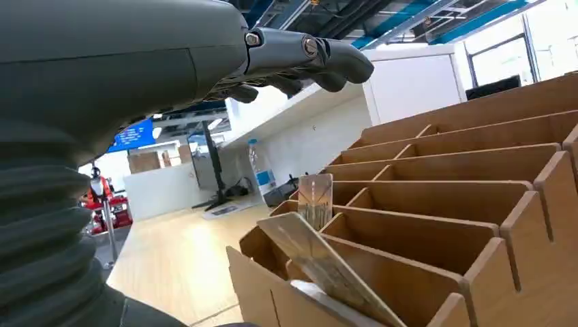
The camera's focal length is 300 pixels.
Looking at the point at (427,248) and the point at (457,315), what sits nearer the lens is the point at (457,315).
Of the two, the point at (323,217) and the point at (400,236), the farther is the point at (323,217).
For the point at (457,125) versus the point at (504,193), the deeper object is the point at (457,125).
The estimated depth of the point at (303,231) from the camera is 98 millimetres.
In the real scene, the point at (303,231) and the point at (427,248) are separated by 60 millimetres, point to point.
